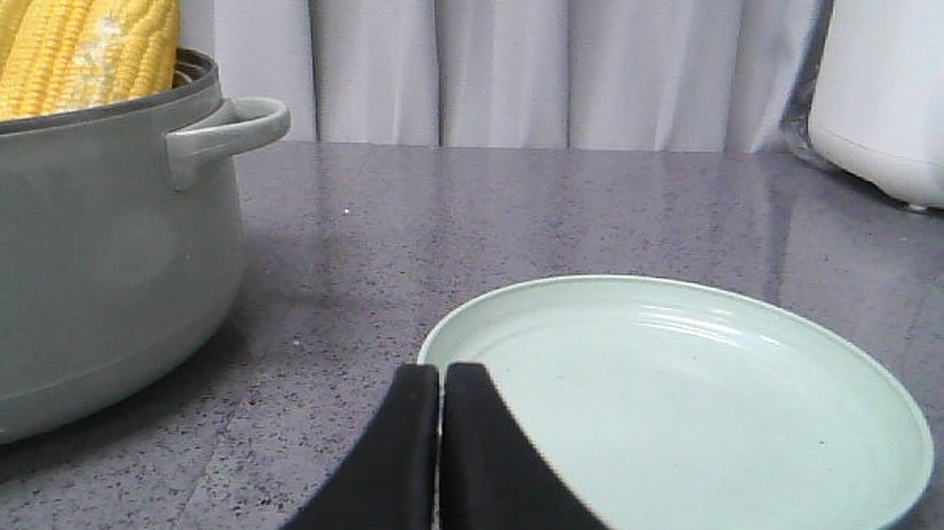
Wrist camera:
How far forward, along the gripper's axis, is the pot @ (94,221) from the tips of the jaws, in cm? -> Approximately 17.2 cm.
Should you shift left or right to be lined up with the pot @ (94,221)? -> Left.
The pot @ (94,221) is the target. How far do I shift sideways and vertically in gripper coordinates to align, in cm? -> Left: 12.7 cm, then down: 3.0 cm.
